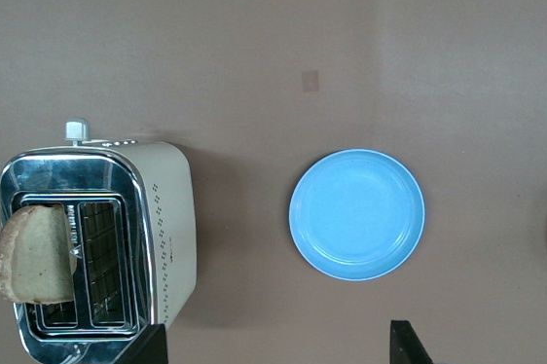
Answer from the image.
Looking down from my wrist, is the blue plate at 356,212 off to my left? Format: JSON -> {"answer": false}
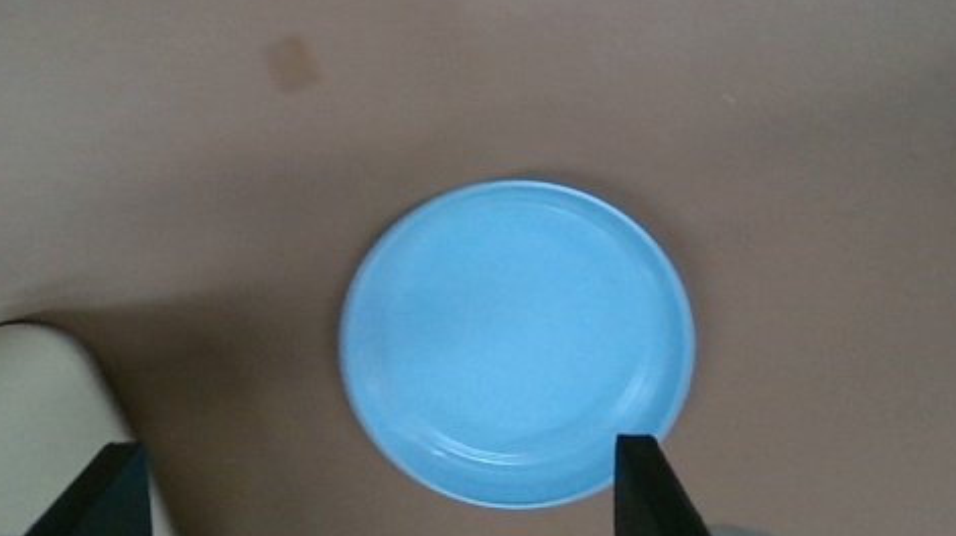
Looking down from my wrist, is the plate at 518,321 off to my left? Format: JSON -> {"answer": false}
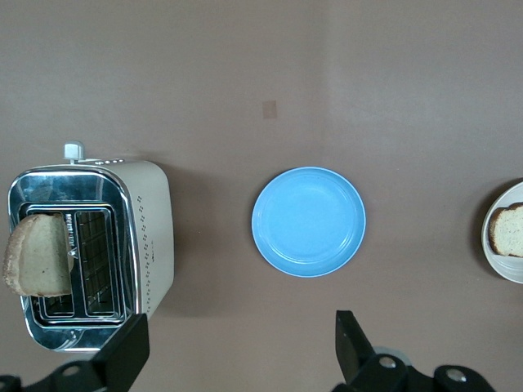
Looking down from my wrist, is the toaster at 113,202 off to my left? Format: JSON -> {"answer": true}
